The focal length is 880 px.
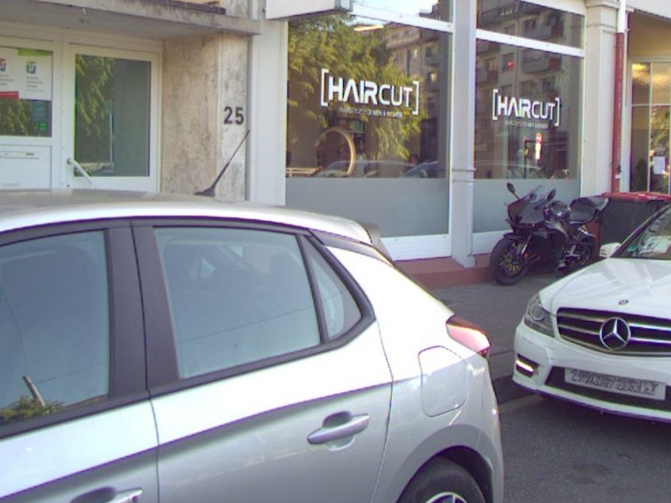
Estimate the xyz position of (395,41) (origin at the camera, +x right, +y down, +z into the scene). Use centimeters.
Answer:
(110, -377, 1622)

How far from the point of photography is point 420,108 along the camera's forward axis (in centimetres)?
978

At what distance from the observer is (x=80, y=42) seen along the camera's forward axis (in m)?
7.48

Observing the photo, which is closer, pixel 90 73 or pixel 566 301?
pixel 566 301

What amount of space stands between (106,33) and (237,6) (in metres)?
1.21

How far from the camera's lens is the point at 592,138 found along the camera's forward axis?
40.6 feet

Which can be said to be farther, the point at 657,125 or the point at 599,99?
the point at 657,125

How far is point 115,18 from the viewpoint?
7073 mm

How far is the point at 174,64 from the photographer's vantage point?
7992 mm

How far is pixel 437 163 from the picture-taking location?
1052 centimetres

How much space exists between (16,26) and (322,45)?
8.97 meters

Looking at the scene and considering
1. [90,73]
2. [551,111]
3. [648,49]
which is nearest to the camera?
[90,73]

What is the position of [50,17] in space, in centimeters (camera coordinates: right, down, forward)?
(-240, -189, 710)

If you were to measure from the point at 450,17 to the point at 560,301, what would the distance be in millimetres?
5240

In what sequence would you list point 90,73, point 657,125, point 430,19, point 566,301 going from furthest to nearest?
point 657,125 > point 430,19 > point 90,73 > point 566,301

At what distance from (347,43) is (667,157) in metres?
5.94

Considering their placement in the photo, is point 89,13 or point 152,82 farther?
point 152,82

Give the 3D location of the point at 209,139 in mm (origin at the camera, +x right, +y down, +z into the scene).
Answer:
(-1124, -963, 7678)

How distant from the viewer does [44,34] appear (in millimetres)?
7212

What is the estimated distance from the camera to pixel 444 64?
10301 mm

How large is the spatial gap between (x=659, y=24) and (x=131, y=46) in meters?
10.9

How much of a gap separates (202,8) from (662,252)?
3967 millimetres

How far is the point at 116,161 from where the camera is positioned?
8.80 meters
